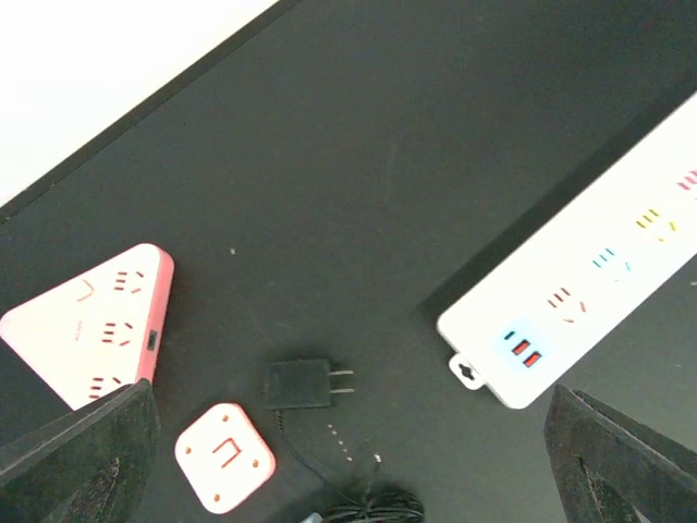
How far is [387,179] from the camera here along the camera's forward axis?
14.46 inches

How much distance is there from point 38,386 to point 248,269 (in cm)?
21.1

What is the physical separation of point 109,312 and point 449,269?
270 mm

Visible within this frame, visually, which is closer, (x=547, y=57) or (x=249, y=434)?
(x=249, y=434)

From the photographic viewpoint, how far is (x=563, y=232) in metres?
0.299

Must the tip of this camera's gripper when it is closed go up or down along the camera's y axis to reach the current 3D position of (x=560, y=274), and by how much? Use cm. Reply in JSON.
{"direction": "up", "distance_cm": 2.7}

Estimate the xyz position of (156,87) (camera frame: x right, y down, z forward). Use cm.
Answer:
(-20.9, -19.1, 45.7)

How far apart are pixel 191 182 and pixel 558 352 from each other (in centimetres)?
34.0

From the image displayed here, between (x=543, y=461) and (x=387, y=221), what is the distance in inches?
8.22

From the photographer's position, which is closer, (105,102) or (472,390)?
(472,390)

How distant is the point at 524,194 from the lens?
34.3cm

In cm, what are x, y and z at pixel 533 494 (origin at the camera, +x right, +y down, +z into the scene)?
(12.3, 15.3, 28.3)

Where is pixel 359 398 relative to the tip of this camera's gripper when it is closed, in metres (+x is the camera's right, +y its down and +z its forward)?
(0.007, 0.067, 0.224)

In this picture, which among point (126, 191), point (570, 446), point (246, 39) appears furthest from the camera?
point (246, 39)

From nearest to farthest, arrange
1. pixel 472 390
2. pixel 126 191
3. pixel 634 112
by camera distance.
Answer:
pixel 472 390, pixel 634 112, pixel 126 191

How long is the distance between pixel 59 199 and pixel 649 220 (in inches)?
20.33

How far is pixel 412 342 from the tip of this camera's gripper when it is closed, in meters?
0.235

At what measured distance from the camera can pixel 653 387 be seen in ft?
0.946

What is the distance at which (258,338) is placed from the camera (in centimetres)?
34.7

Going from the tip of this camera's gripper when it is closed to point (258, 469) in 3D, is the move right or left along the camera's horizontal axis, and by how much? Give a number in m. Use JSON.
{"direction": "left", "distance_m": 0.065}

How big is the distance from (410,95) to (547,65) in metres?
0.122

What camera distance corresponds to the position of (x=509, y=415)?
0.980ft

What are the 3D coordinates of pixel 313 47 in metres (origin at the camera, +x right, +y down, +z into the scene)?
(-0.036, -0.217, 0.423)

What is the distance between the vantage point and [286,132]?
1.309 ft

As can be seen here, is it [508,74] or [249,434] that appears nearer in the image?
[249,434]

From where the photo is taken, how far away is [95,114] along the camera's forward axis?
1.434 feet

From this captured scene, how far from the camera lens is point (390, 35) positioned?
1.349 feet
